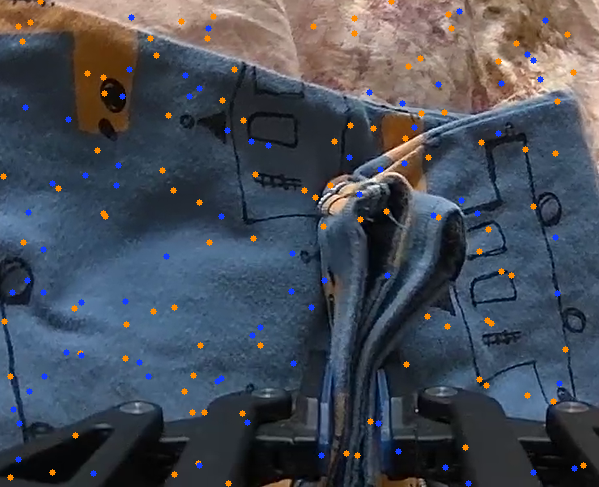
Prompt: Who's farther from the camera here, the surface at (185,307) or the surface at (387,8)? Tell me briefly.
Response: The surface at (387,8), by depth.

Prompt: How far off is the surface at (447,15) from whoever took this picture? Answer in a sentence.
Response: The camera is 21.8 centimetres from the surface at (447,15).

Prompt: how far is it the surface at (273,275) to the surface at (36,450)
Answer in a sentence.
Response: It's about 9.0 centimetres.

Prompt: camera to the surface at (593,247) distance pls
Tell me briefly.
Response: Estimated at 18.4 centimetres.

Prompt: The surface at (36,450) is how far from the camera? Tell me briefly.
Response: Approximately 8.2 centimetres.

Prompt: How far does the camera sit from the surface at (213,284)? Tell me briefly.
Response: 15.3 centimetres, roughly.

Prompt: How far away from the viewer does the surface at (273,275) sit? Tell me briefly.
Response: Roughly 16.3 centimetres from the viewpoint.

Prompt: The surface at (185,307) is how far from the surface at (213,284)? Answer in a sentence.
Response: I get 1.0 centimetres.

